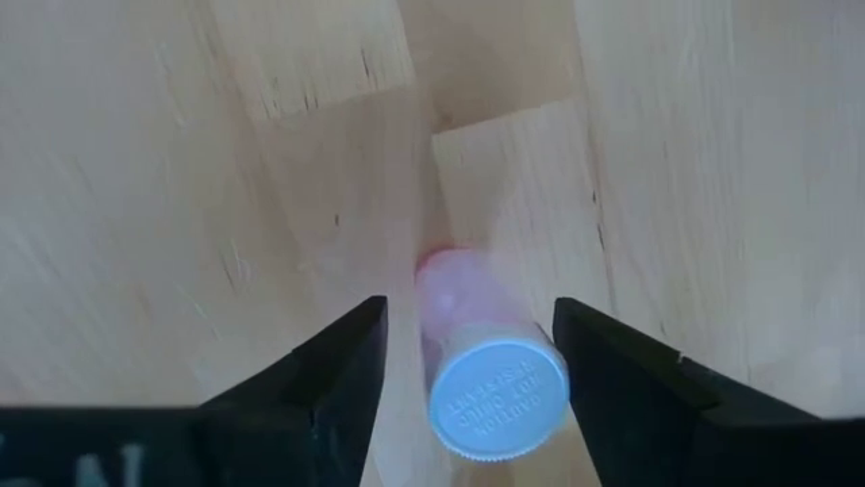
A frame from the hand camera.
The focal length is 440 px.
Prompt: In the left-right direction, how far is the bluish-white cap near (x=500, y=394) from the fingers?
Response: right: 2 millimetres

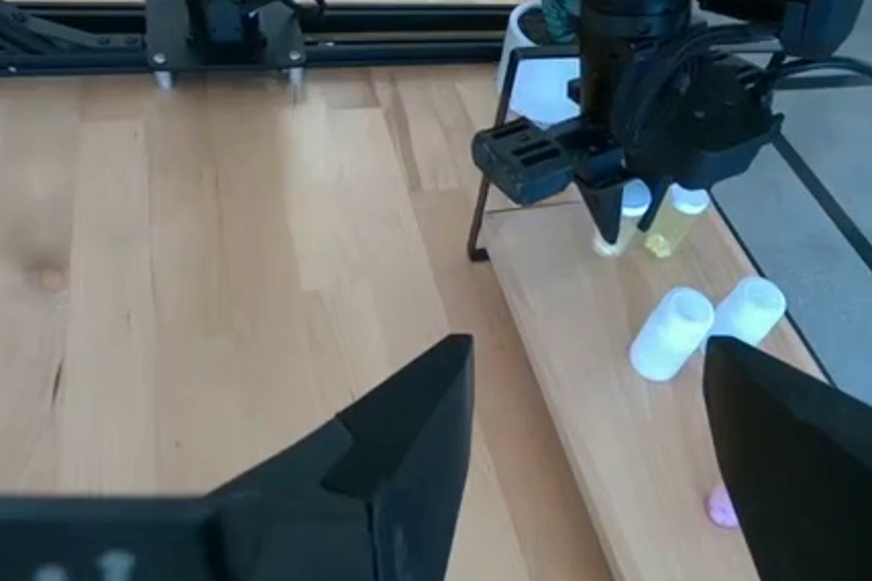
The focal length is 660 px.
Prompt: In the left-right direction, how far is the white cap near (x=695, y=204) from the fingers?
Response: right: 105 millimetres

